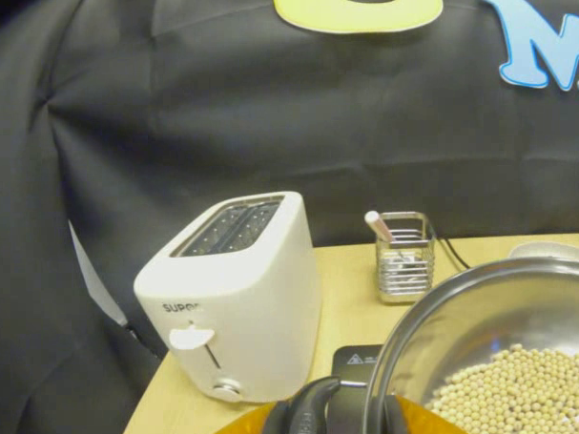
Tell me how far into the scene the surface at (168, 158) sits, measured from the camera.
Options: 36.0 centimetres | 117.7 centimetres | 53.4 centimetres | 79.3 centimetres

53.4 centimetres

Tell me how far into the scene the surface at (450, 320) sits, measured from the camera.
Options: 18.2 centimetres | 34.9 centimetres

18.2 centimetres

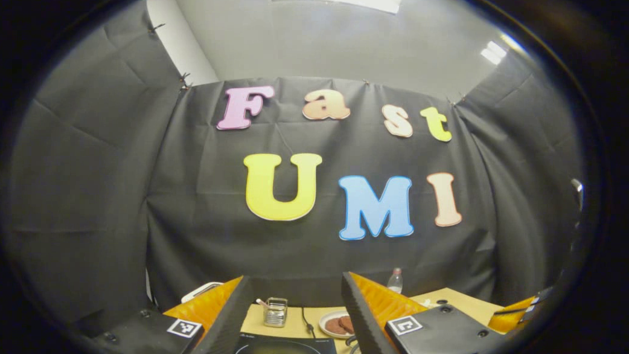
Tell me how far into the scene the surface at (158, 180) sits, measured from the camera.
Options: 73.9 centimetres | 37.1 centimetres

73.9 centimetres

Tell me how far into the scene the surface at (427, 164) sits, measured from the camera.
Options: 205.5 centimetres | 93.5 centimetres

93.5 centimetres

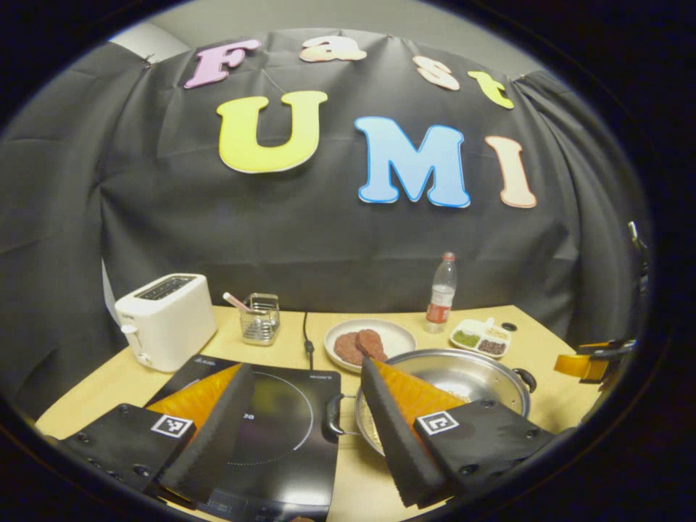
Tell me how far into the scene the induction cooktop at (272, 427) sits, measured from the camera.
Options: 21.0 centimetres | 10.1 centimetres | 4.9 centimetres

21.0 centimetres

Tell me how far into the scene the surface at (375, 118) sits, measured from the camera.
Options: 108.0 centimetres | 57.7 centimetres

57.7 centimetres

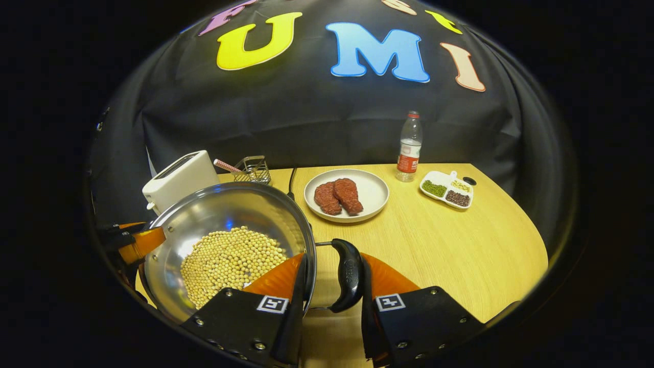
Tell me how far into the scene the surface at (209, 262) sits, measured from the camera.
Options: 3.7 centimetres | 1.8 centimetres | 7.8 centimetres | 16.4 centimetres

16.4 centimetres

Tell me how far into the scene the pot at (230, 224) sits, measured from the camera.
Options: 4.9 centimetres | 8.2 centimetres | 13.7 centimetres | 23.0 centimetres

23.0 centimetres

